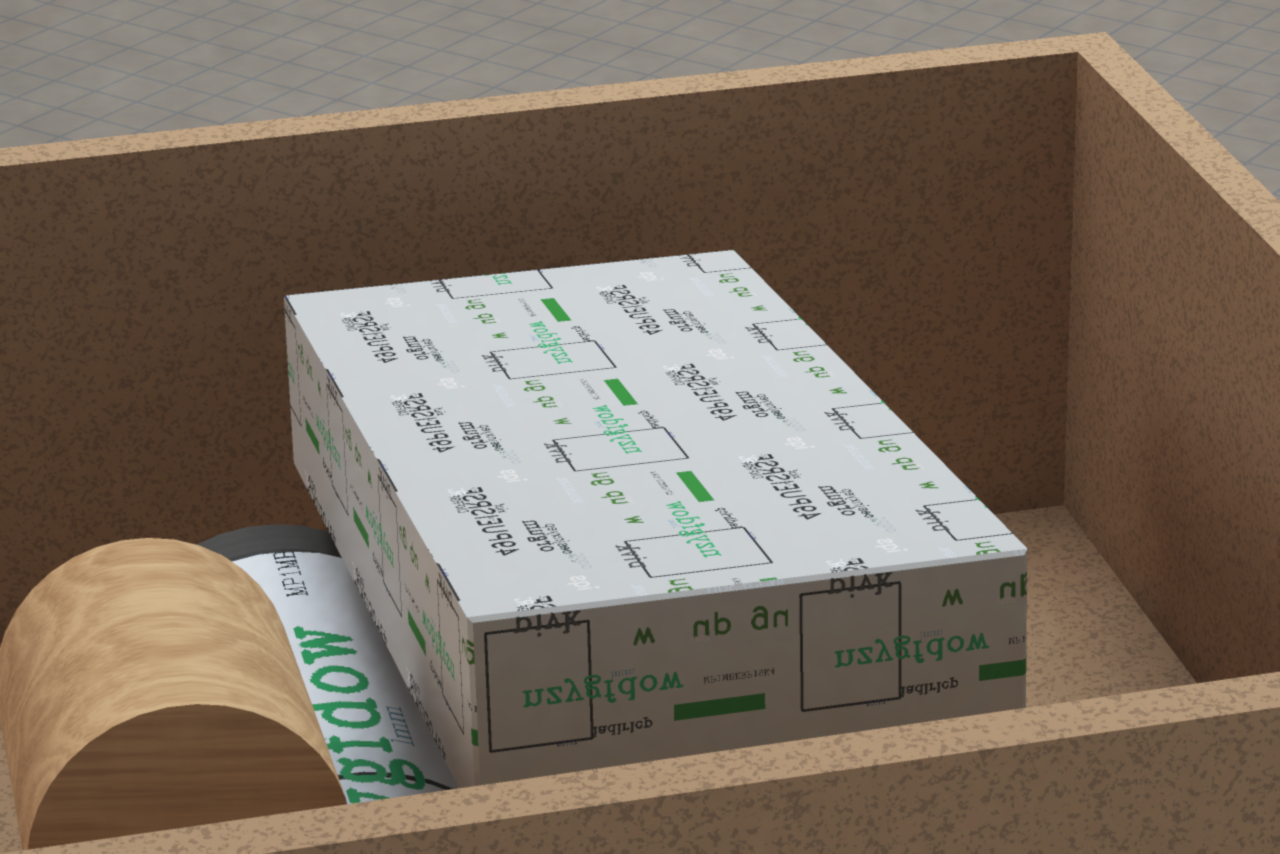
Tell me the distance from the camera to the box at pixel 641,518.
Around 674mm.
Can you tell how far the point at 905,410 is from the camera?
901mm or so.
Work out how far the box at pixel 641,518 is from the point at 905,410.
Best guess: 237mm.
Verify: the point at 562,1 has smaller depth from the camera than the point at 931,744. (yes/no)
No.
